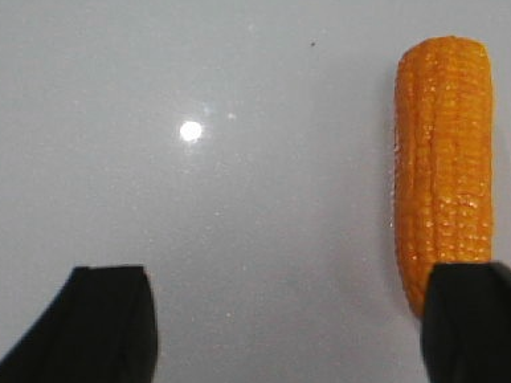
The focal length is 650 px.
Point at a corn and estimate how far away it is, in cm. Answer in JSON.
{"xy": [445, 168], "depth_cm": 27.2}
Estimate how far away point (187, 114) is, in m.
0.344
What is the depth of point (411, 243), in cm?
26.8
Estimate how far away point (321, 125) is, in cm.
33.4
